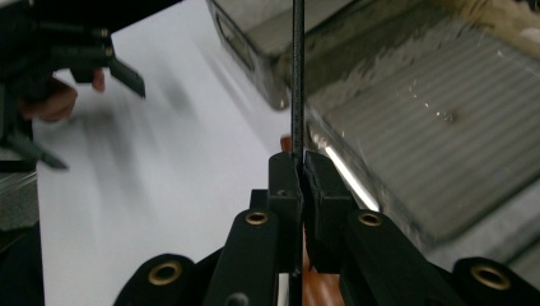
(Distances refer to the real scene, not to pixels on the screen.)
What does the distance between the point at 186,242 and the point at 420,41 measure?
0.301m

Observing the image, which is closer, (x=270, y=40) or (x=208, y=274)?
(x=208, y=274)

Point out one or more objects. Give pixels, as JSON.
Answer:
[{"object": "chopstick", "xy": [296, 77]}]

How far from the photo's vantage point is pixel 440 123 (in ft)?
0.827

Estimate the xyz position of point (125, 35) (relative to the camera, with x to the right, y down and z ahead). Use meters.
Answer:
(-0.225, -0.183, 0.428)

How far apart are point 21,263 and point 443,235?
1.426ft

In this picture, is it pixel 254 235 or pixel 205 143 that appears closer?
pixel 254 235

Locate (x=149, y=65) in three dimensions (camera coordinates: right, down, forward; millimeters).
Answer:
(-164, -119, 378)

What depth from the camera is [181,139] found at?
0.300 meters

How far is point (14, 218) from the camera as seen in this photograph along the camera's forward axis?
1.151 meters

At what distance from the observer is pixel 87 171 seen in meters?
0.301

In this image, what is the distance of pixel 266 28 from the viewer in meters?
0.370

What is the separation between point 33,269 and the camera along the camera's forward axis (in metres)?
0.307

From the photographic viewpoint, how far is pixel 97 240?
25.6cm

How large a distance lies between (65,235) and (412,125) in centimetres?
34.5

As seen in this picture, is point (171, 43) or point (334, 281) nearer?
point (334, 281)

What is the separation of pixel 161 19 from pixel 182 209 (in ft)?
1.078

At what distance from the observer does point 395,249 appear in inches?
2.20
